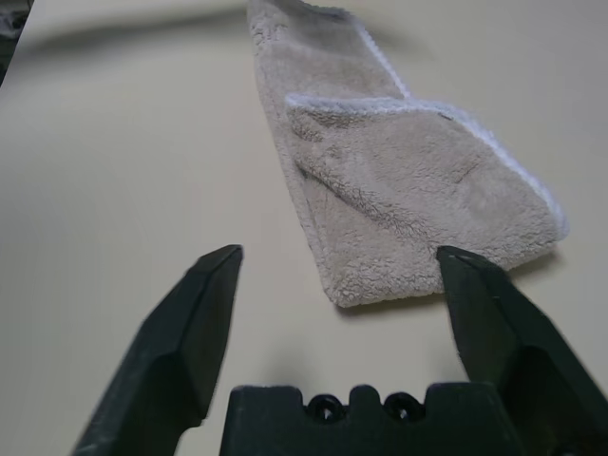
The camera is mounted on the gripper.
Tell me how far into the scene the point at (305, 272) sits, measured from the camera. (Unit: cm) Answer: About 19.3cm from the camera.
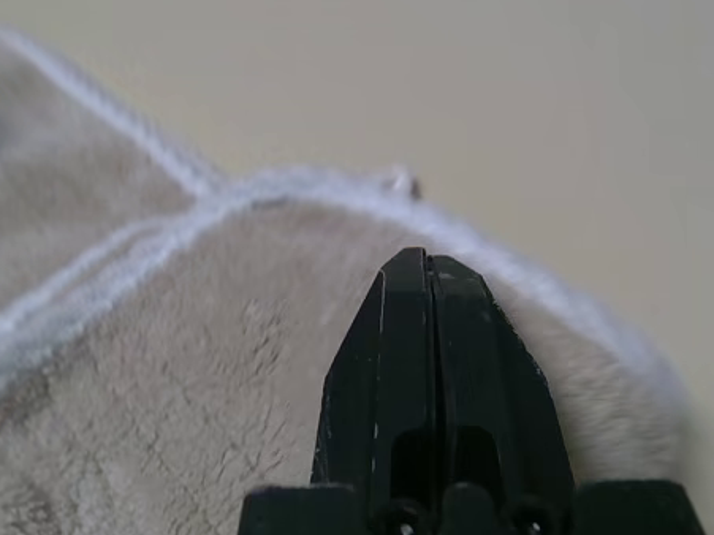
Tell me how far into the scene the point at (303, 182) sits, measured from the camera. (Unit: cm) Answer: About 16.7cm from the camera.
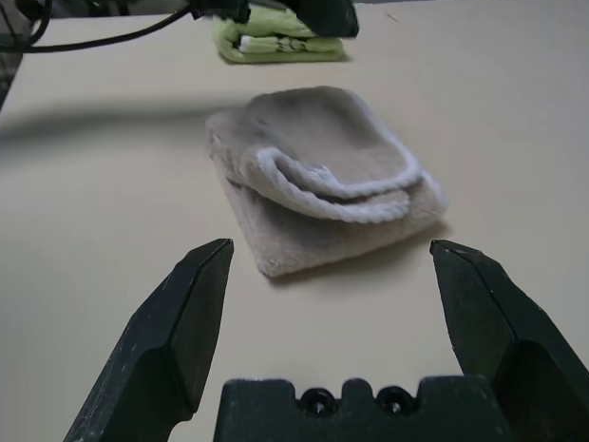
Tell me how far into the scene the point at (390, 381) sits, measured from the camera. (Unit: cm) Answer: About 17.8cm from the camera.
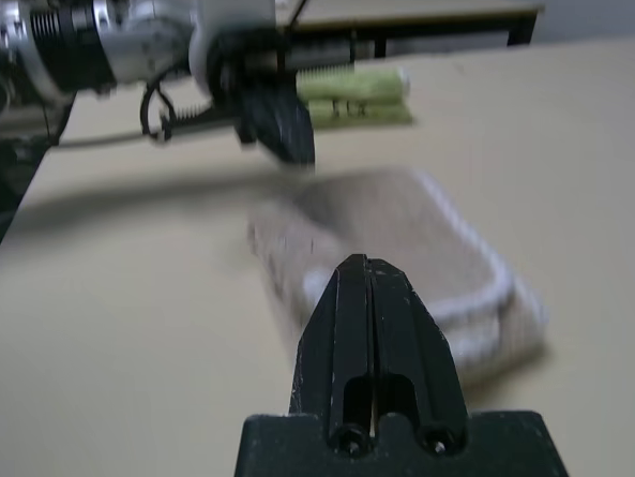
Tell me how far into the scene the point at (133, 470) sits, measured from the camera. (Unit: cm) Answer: About 17.9cm from the camera.
